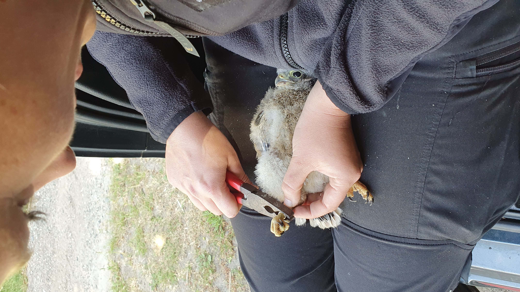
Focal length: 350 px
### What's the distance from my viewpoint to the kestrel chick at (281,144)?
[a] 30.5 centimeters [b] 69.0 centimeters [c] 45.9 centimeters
[c] 45.9 centimeters

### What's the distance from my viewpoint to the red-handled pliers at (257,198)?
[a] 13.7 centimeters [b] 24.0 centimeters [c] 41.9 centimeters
[c] 41.9 centimeters

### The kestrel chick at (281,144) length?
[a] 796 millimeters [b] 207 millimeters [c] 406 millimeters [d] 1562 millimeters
[b] 207 millimeters

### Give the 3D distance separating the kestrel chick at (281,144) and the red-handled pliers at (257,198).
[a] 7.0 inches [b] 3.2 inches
[b] 3.2 inches

